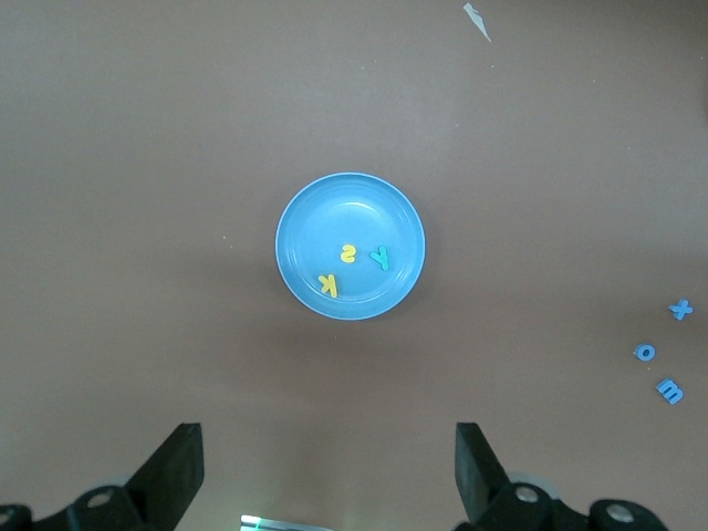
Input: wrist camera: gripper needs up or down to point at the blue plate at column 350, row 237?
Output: up
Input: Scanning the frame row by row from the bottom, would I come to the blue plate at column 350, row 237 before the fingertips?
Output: no
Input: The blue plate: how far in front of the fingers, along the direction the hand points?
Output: roughly 42.8 cm
